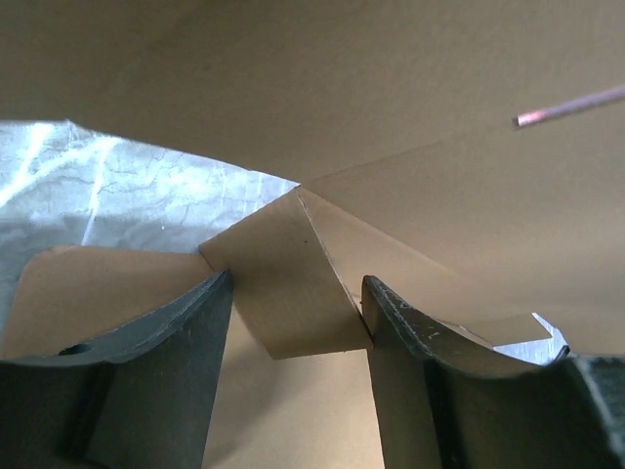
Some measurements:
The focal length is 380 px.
Now determine: the spot at (46,109) or the spot at (440,393), which is farther from the camera? Answer: the spot at (46,109)
Guess how far the spot at (186,376) is from the lens. Answer: 0.093 metres
How far back from the lens is the spot at (27,279)? Answer: 0.111 metres
How much farther from the camera is the spot at (332,360) than the spot at (131,250)? Answer: 0.069 metres
Could you tell me how far apart the spot at (332,360) and the spot at (131,250) really are? Answer: 0.118 metres
Depth to the spot at (196,220), please. Answer: 0.156 metres
